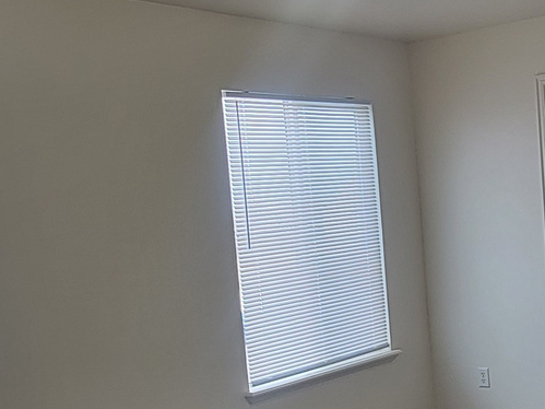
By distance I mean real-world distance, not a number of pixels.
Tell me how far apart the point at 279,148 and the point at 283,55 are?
501mm

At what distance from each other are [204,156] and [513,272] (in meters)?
2.05

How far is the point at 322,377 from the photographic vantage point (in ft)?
16.1

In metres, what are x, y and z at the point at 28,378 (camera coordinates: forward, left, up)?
(3.72, 0.96, -0.72)

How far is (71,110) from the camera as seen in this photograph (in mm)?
3992

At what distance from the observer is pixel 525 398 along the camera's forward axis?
530 centimetres

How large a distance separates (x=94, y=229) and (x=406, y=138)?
94.8 inches

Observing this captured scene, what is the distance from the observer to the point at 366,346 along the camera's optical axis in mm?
5306

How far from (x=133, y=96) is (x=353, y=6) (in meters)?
1.23

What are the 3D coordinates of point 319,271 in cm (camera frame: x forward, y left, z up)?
(503, -28, -39)

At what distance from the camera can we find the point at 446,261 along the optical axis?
565 cm

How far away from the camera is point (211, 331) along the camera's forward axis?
443 cm

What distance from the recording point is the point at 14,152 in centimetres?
378

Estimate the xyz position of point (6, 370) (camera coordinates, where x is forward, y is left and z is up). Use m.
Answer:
(3.66, 1.03, -0.67)

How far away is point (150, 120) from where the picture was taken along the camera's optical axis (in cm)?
428

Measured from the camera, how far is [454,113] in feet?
18.3
